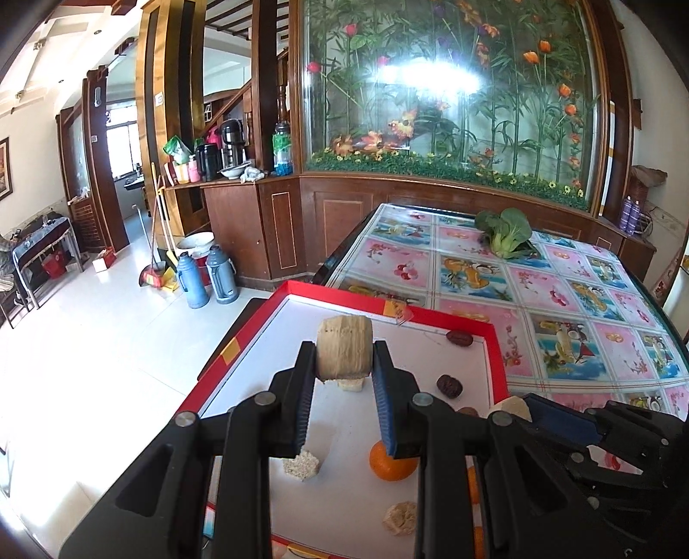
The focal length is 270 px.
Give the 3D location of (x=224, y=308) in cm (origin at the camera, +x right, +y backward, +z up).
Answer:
(-73.6, -154.9, -16.1)

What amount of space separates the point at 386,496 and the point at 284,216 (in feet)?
4.885

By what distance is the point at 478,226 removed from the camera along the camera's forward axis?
0.504m

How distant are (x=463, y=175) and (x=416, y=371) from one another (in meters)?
1.301

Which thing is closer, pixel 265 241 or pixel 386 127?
pixel 386 127

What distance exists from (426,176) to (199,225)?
5.561 ft

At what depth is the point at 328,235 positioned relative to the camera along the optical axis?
154.4cm

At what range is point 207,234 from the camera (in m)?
1.666

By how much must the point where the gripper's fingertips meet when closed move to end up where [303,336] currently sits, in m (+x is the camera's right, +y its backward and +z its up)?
(-0.042, -0.155, -0.023)

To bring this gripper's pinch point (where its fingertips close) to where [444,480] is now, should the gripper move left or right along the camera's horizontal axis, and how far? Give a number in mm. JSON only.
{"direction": "right", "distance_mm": 24}

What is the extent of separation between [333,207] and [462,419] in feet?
4.770

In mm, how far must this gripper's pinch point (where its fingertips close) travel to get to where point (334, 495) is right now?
118

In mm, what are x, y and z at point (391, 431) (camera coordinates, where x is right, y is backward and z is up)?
(15, -69, -44)

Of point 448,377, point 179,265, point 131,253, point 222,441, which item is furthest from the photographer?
point 131,253

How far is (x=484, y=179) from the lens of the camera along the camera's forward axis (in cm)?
117.7

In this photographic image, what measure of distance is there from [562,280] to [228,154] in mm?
1797

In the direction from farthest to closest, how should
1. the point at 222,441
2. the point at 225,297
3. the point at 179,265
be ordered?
the point at 225,297 → the point at 179,265 → the point at 222,441

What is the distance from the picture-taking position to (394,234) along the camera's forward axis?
0.549 metres

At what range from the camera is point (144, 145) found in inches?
55.57

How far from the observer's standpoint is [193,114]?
4.891ft

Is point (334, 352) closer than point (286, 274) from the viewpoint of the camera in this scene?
Yes

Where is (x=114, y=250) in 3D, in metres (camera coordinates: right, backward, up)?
(-2.833, -2.383, 0.417)

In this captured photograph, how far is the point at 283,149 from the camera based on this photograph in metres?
1.299

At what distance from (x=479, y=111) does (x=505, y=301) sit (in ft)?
4.037

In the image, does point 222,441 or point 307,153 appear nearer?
point 222,441

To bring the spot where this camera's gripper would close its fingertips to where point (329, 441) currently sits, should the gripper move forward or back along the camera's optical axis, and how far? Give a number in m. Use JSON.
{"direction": "forward", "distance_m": 0.054}

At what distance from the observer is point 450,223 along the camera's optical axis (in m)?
0.617
